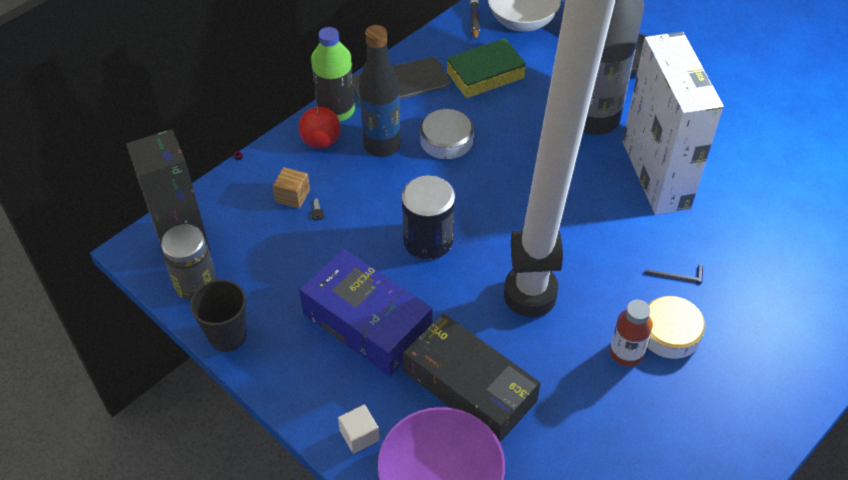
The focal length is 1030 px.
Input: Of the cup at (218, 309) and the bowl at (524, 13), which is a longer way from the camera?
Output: bowl
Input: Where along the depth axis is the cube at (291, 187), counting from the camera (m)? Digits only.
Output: 1.54
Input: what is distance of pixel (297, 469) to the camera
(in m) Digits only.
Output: 2.25
